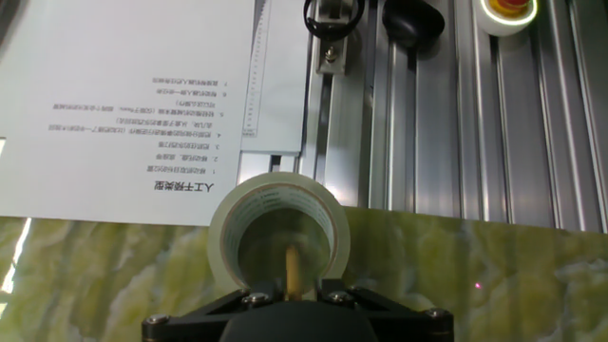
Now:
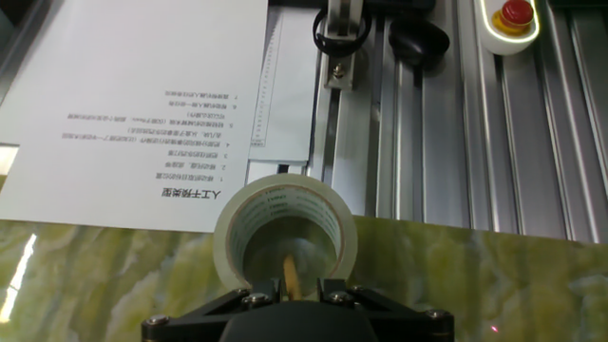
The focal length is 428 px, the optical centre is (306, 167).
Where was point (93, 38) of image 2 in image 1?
[74, 21]
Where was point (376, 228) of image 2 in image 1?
[369, 219]
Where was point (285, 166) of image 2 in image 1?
[277, 157]
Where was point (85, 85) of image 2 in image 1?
[70, 73]
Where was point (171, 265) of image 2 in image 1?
[167, 259]
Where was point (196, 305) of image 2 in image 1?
[193, 298]
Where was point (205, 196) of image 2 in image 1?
[198, 189]
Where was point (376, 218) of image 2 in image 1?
[369, 208]
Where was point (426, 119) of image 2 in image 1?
[419, 105]
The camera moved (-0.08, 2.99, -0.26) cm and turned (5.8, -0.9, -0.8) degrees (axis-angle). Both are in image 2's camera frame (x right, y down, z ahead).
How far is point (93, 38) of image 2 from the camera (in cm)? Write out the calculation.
In image 1: (74, 21)
Lens distortion: small
Without the rotation = (74, 21) rotated by (-5.8, 0.9, 0.8) degrees = (91, 66)
Parallax in y = 66 − 38 = 28 px
Pixels from centre = 66 − 167 = -101 px
Depth = (focal length × move down − pixels from centre × move ahead) / parallax = (428 × 2.99 − (-101) × (-0.26)) / 28 = (1279.72 − 26.26) / 28 = 1253.46 / 28 = 44.8 cm
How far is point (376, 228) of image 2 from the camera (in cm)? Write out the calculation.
In image 1: (369, 219)
Lens distortion: small
Without the rotation = (369, 219) rotated by (-5.8, 0.9, 0.8) degrees = (376, 265)
Parallax in y = 265 − 228 = 37 px
Pixels from centre = 265 − 167 = 98 px
Depth = (focal length × move down − pixels from centre × move ahead) / parallax = (428 × 2.99 − 98 × (-0.26)) / 37 = (1279.72 − (-25.48)) / 37 = 1305.2 / 37 = 35.3 cm
